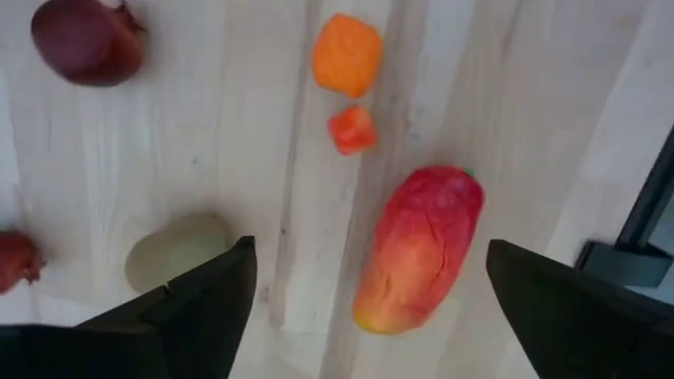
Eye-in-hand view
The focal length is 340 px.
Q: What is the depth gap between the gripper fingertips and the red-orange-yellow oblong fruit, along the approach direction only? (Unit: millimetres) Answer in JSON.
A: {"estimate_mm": 70}
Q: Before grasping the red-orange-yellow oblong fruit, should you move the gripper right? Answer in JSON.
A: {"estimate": true}
